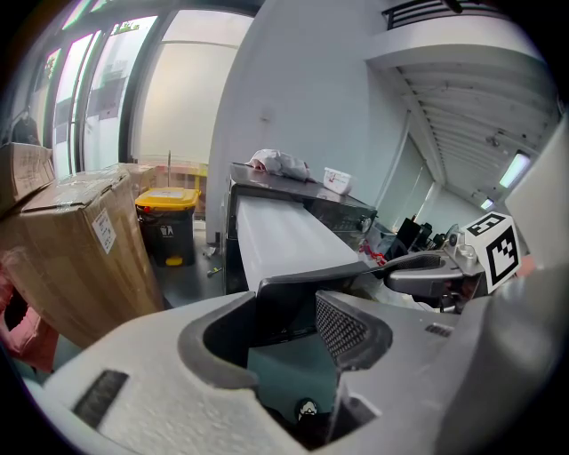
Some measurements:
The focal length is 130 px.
**How far is the spot at pixel (307, 117) from the spot at pixel (345, 197) in metres? Round it.**
0.94 m.

**I want to know how far the spot at pixel (366, 132) is from the camera. In metres, please. Round it.**
1.23 m.

**distance the spot at pixel (249, 155) and the spot at pixel (406, 216)
In metres, please. Round it.**
4.27 m.

**Find the real distance, not the image one, between the spot at pixel (366, 132) and the spot at pixel (329, 181). In metres, please. Round it.**
1.30 m.

